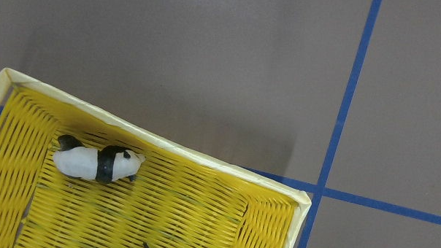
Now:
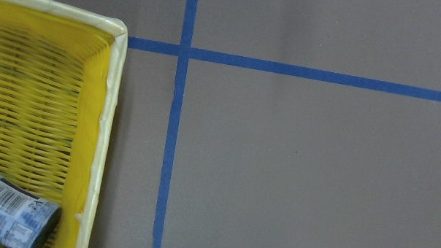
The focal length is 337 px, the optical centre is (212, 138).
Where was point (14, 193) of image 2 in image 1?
out of view
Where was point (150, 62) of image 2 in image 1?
hidden
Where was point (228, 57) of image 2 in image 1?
[353, 197]
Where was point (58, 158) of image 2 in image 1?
out of view
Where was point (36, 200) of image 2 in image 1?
out of view
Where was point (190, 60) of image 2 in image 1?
[322, 197]
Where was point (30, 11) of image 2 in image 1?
[239, 179]
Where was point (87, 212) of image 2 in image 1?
out of view
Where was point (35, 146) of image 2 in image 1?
out of view
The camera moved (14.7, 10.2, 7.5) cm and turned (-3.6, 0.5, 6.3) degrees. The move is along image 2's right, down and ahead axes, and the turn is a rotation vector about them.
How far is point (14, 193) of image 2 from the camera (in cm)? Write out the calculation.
Match in image 1: out of view, so can't triangulate
Depth by eye: about 27.6 cm
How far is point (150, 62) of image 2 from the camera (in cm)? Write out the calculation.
Match in image 1: hidden, so can't triangulate
Depth by eye: about 30.8 cm
